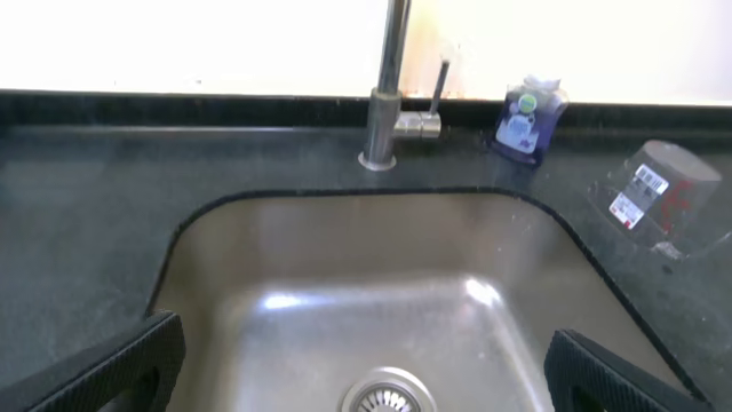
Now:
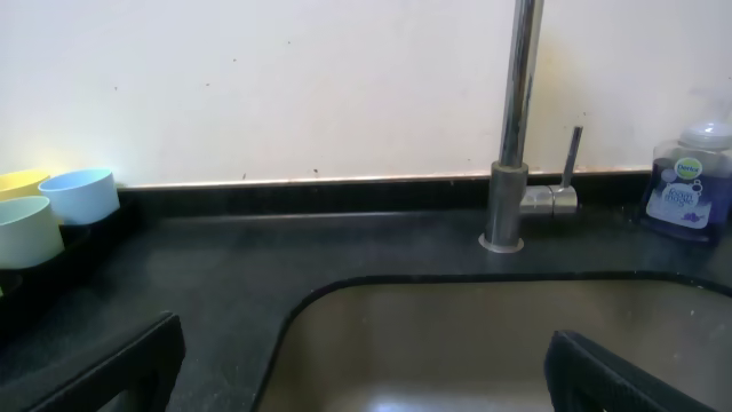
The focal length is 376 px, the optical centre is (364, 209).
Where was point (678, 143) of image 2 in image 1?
[524, 81]
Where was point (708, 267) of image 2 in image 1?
[529, 183]
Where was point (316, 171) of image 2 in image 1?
[199, 82]
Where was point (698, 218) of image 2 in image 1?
[529, 144]
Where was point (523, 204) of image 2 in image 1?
[396, 128]
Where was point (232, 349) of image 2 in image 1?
[121, 262]
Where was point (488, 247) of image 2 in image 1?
[366, 165]
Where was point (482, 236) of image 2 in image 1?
[361, 154]
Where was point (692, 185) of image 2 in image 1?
[528, 118]
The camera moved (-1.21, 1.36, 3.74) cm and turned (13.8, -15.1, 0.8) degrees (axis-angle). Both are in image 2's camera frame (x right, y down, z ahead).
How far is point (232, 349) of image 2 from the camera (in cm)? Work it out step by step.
In image 1: (121, 262)
Lens distortion: small
Without the rotation = (121, 262) rotated by (-13.8, 15.1, -0.8) degrees = (235, 350)
Disparity in x = 235 - 232 = 3 px, too small to triangulate
Estimated depth: about 31.1 cm
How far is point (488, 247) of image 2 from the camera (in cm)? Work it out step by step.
In image 1: (366, 165)
Lens distortion: small
Without the rotation = (366, 165) rotated by (-13.8, 15.1, -0.8) degrees = (468, 256)
Disparity in x = 468 - 488 = -20 px
Pixels from centre = 468 - 364 = 104 px
Depth = (focal length * move right - pixels from centre * move ahead) / disparity = (376 * (-1.21) - 104 * 3.74) / (-20) = (-454.96 - 388.96) / (-20) = -843.92 / (-20) = 42.2 cm
